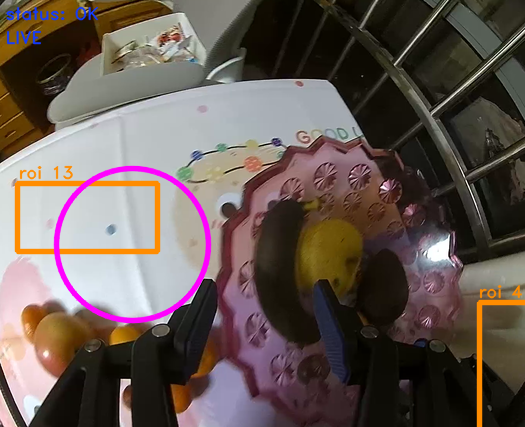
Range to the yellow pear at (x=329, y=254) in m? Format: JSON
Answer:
{"value_m": 0.183}
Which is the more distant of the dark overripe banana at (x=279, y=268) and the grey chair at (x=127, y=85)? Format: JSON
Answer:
{"value": "grey chair"}
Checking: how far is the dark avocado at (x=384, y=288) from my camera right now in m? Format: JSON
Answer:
{"value_m": 0.199}
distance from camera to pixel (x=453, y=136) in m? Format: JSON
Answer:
{"value_m": 0.291}
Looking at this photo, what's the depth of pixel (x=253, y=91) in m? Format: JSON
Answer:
{"value_m": 0.302}
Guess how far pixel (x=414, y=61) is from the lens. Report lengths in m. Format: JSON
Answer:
{"value_m": 0.290}
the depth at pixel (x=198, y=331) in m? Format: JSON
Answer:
{"value_m": 0.080}
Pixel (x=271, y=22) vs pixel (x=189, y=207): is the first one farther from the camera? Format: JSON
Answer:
{"value": true}
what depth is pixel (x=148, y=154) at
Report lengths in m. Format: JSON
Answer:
{"value_m": 0.244}
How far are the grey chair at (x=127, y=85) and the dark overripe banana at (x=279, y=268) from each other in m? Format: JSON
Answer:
{"value_m": 0.293}
